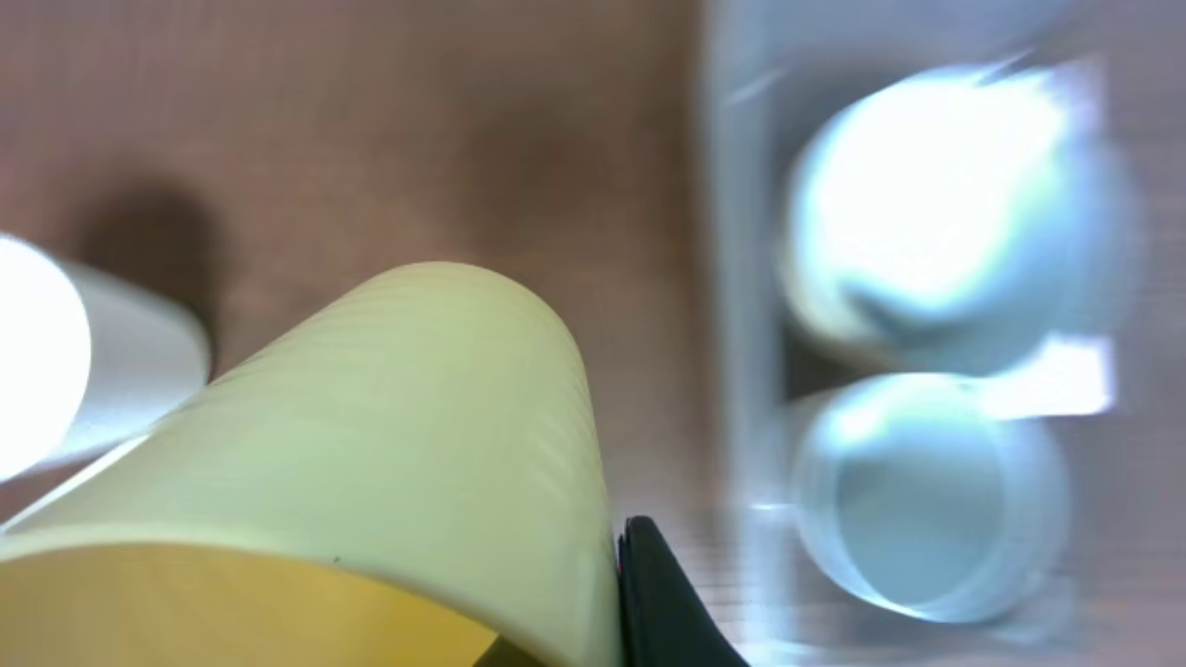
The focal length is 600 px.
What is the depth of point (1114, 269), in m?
0.32
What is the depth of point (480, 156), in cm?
31.0
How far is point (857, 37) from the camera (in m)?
0.31
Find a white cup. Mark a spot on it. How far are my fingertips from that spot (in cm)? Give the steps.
Where the fingertips would meet: pixel (591, 548), depth ≈ 9.5 cm
White cup: pixel (929, 497), depth ≈ 29.9 cm
Ahead = object depth − fingertip depth = 29.9 − 9.5 = 20.4 cm
Right of the fingertips ≈ 16.7 cm
Down from the fingertips ≈ 4.7 cm
Total distance = √(ahead² + right² + down²) = √(20.4² + 16.7² + 4.7²) = 26.8 cm
